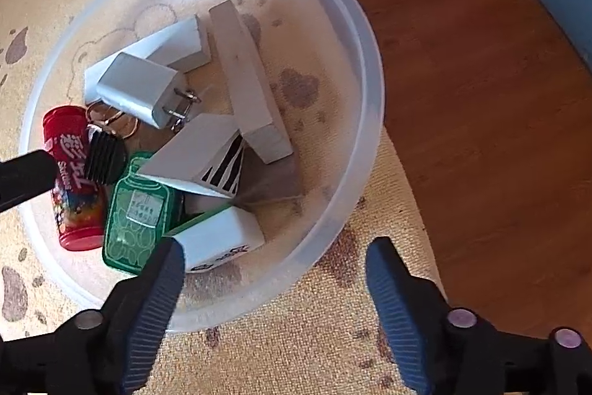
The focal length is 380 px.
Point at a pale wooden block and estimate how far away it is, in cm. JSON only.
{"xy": [256, 112], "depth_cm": 16.0}
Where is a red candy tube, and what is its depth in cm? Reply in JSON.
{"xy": [77, 199], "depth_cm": 19.1}
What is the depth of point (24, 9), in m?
0.331
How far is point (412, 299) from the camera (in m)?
0.083
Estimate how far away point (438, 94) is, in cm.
89.8
